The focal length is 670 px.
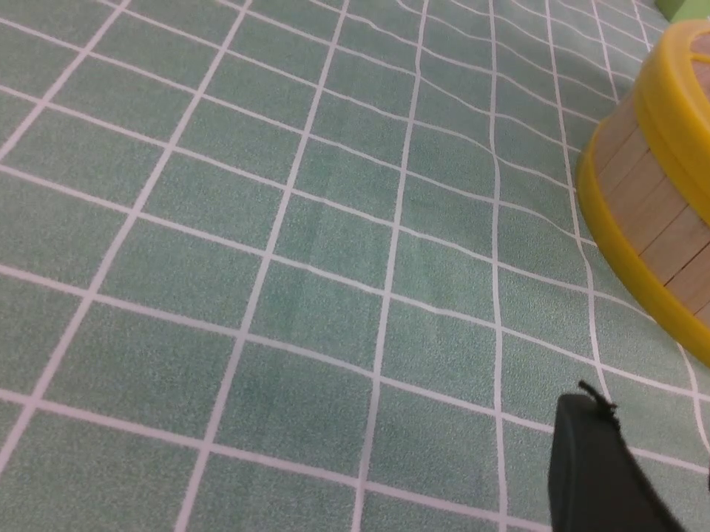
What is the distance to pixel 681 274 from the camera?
0.945 feet

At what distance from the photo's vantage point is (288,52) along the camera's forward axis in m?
0.336

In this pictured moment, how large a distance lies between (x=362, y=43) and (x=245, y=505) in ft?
0.867

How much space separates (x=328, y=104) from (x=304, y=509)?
195 millimetres

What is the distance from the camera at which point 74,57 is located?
27.9 cm

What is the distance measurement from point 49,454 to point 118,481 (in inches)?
0.73

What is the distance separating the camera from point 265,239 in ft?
0.819

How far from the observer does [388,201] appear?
0.288 meters

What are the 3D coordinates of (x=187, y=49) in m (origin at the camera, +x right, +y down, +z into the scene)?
(-0.075, -0.098, 0.309)

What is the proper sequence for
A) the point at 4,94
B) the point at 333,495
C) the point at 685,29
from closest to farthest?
the point at 333,495 → the point at 4,94 → the point at 685,29

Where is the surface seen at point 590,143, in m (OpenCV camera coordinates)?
(0.128, -0.067, 0.357)

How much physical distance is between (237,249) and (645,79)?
0.697ft

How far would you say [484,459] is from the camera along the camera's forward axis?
0.219 meters

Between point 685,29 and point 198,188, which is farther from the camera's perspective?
point 685,29

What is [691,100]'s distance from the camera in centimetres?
28.3

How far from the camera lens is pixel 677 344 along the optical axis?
293 millimetres

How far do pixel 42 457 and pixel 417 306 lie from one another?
13.3cm

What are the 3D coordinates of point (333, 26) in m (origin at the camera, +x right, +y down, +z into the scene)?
(-0.012, -0.131, 0.368)

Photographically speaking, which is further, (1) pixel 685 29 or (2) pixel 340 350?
(1) pixel 685 29

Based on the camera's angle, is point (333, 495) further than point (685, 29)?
No

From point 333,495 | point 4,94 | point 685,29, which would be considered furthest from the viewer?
point 685,29

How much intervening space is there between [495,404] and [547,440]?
0.073ft

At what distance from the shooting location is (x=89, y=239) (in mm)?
224
